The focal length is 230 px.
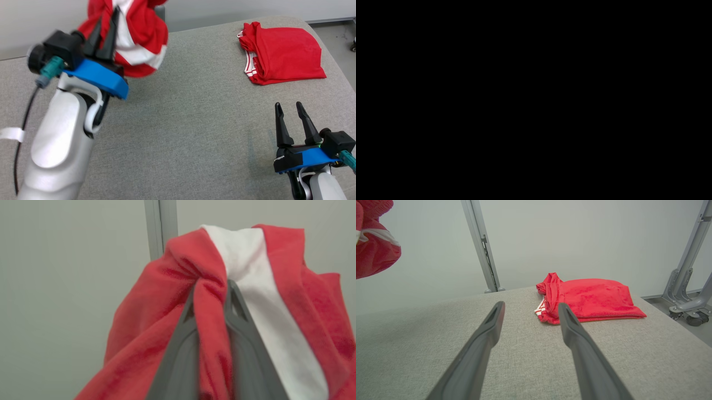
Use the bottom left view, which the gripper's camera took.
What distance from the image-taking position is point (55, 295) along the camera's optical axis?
492mm

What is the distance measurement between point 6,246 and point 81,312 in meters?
0.177

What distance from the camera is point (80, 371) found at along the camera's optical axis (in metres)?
0.570

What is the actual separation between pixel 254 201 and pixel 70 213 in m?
0.412

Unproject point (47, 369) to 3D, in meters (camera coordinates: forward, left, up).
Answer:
(0.545, 0.270, -0.143)

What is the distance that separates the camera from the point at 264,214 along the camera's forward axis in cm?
56.3

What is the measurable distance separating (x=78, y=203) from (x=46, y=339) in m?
0.280

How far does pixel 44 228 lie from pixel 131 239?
0.151m

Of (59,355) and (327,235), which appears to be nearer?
(59,355)

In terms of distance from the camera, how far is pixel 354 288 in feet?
2.641

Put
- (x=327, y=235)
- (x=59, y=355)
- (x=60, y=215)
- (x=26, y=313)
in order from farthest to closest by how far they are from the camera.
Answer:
(x=327, y=235)
(x=59, y=355)
(x=26, y=313)
(x=60, y=215)

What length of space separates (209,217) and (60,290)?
13.77 inches

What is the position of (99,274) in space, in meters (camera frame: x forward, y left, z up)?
(0.502, 0.159, 0.053)

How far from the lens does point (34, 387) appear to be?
1.804 feet

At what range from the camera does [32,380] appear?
0.544 metres

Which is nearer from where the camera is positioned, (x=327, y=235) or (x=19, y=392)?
(x=19, y=392)

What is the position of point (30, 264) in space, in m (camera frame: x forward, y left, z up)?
(0.457, 0.266, 0.068)

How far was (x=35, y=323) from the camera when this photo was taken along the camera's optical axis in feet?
1.645

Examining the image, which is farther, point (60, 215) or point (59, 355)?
point (59, 355)

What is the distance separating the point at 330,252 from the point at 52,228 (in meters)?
0.785

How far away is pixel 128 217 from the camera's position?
0.475m

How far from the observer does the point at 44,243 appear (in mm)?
451

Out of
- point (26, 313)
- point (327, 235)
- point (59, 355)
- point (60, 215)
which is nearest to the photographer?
point (60, 215)
